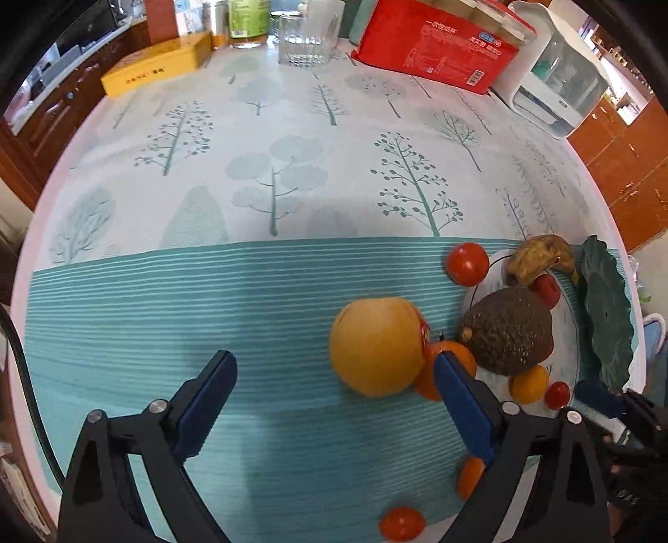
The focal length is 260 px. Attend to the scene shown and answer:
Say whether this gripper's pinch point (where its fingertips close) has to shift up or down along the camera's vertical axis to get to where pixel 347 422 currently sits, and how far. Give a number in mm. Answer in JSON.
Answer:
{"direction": "down", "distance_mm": 51}

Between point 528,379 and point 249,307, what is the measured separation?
21.2cm

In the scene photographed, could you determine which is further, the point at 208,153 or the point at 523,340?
the point at 208,153

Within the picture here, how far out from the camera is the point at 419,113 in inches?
10.30

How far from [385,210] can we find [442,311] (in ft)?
0.29

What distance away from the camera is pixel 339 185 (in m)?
0.20

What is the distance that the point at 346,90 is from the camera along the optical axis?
256 mm

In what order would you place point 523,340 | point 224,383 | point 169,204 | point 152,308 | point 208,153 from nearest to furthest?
point 224,383
point 523,340
point 152,308
point 169,204
point 208,153

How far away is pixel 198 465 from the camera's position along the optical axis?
11.5 centimetres

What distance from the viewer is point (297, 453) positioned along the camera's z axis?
5.10 inches

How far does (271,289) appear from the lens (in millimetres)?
161

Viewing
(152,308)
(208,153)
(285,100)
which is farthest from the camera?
(285,100)

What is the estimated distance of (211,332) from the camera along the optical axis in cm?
14.6

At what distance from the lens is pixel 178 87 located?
0.748 ft

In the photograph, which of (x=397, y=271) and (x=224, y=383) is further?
(x=397, y=271)

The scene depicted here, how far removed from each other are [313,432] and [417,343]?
83 millimetres

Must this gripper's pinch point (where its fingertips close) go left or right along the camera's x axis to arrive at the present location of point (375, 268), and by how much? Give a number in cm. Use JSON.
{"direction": "right", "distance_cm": 3.0}

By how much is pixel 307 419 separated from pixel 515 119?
61.1 cm

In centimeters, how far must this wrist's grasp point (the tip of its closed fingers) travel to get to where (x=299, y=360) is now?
3.0

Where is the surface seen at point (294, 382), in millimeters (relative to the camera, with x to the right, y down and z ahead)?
(-23, 60, 145)

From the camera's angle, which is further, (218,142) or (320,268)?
(218,142)

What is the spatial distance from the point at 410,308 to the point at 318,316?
61mm

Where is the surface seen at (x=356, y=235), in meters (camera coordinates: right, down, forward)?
(0.017, -0.034, 0.184)

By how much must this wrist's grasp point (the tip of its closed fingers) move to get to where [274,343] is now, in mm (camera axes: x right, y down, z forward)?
(-35, 2, 20)

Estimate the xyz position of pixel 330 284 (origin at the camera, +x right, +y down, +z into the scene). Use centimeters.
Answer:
(-0.1, 0.1, 16.9)

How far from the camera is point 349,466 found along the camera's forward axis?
0.430ft

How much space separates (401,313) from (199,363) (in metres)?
0.12
